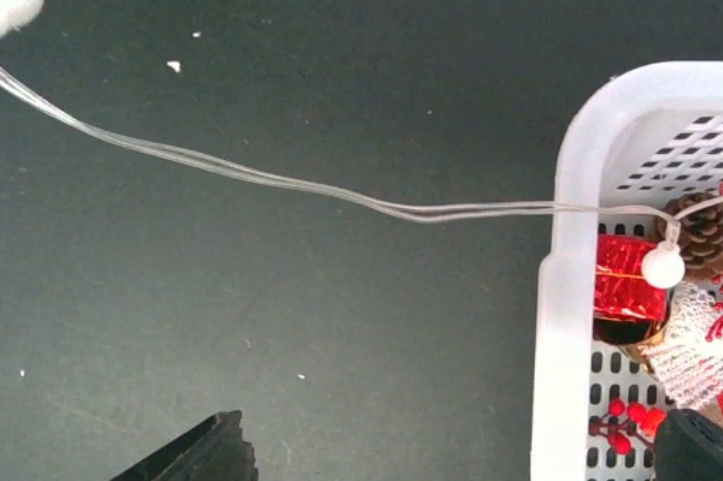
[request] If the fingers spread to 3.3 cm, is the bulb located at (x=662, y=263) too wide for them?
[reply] no
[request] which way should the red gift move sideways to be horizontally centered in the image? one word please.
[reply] left
